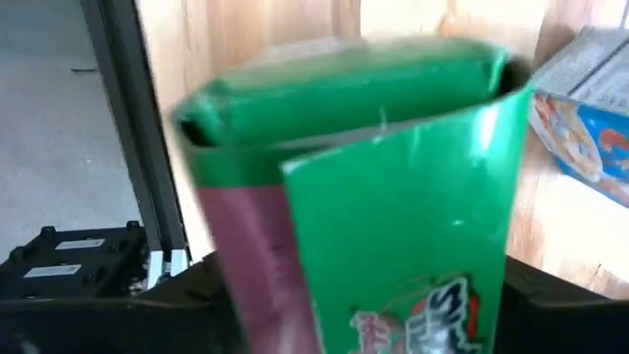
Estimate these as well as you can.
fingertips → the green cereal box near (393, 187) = 64 millimetres
